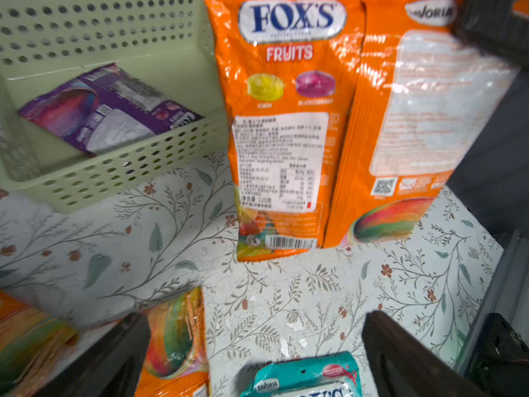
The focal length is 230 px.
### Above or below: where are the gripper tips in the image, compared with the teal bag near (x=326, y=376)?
above

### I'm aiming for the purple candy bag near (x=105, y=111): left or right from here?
left

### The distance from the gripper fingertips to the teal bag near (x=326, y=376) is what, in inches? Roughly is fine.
about 8 in

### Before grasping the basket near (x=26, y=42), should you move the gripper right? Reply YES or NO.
NO

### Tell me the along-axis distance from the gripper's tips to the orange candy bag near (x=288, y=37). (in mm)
about 55 mm

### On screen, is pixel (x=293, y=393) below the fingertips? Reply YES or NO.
YES

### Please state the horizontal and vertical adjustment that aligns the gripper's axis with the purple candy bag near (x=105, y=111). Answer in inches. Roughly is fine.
left 7 in, up 2 in

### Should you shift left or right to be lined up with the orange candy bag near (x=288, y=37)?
right

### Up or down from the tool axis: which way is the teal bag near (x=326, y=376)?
down

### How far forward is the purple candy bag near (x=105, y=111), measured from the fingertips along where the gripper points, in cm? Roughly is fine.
about 21 cm

